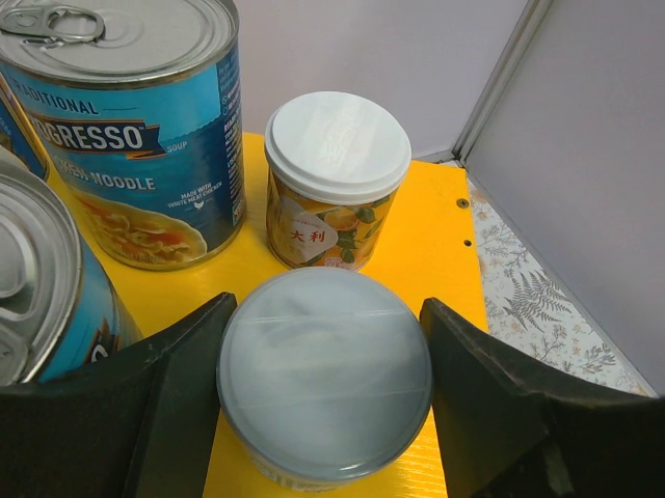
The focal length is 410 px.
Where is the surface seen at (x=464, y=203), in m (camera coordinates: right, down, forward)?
(0.086, -0.034, 0.268)

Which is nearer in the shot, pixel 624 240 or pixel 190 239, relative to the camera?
pixel 190 239

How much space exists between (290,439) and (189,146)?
0.111 meters

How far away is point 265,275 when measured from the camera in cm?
22.0

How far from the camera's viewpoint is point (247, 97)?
53.5cm

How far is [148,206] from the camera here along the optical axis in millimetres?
169

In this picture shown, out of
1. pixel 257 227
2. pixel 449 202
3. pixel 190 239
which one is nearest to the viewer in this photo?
pixel 190 239

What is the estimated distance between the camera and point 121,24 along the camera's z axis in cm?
14.7

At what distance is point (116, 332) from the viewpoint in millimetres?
107

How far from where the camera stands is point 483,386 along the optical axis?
82 mm

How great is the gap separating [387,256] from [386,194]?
6.7cm

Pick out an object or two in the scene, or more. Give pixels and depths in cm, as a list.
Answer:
- short pale-lidded can (324, 384): 11.7 cm
- short white-lidded can (338, 176): 16.5 cm

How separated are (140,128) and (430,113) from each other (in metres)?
0.678

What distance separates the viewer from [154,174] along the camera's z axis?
15.6cm

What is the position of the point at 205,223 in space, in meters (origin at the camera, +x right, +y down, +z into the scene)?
(-0.062, -0.015, 0.194)

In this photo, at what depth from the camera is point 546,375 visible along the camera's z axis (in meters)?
0.079

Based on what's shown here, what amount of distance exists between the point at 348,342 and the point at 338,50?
51.2cm

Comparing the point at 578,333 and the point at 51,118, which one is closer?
the point at 51,118
